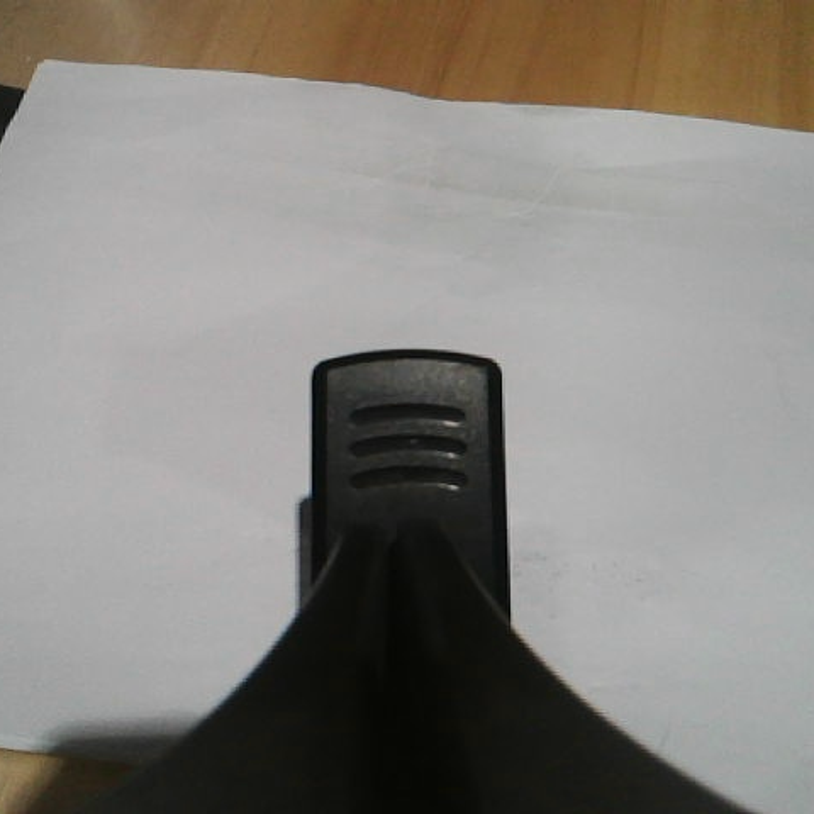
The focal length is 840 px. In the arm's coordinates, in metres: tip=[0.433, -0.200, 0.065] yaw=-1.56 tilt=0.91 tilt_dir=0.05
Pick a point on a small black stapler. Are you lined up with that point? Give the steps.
Small black stapler: pixel (411, 467)
Going straight down, the gripper lands at: (399, 682)
Error right in the picture ≈ 0.003 m
Error up in the picture ≈ 0.017 m
Picture right, in the arm's axes = (cos(yaw), sin(yaw)) = (cos(-1.56), sin(-1.56)) = (0.011, -1.000)
Picture up, in the arm's axes = (-sin(yaw), cos(yaw)) = (1.000, 0.011)
Move = error right × picture right + error up × picture up = 0.003 × (0.011, -1.000) + 0.017 × (1.000, 0.011) = (0.017, -0.003) m
New position = tip + move = (0.433, -0.200) + (0.017, -0.003) = (0.450, -0.203) m
Distance to move = √(0.017² + (-0.003)²) = 0.017 m
Lined up (within 0.02 m)? 0.017 < 0.02, so yes
